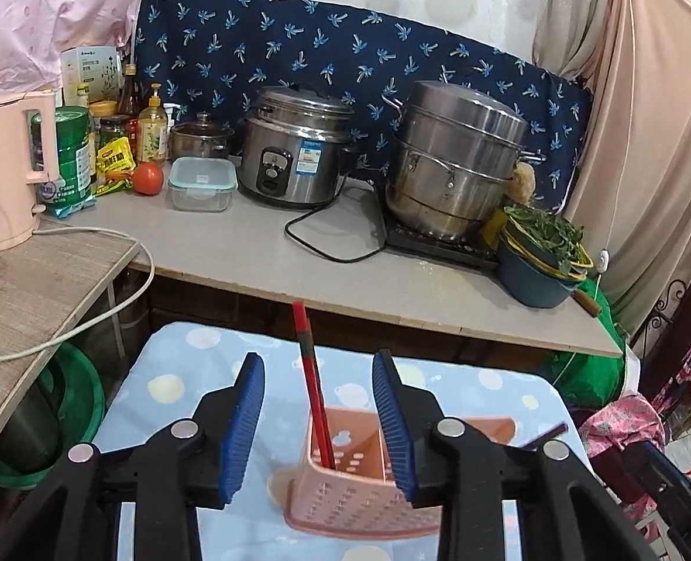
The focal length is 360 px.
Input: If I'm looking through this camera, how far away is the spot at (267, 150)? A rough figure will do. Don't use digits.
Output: Seventy-two centimetres.
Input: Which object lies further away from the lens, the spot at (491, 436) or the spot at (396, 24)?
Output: The spot at (396, 24).
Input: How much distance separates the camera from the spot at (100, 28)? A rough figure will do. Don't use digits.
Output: Sixty-two centimetres.
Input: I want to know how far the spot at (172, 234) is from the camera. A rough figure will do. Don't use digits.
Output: Sixty centimetres.
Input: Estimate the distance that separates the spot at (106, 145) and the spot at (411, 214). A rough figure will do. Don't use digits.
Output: Seventy-four centimetres.
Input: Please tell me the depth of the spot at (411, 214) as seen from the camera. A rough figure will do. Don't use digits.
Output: Seventy-six centimetres.
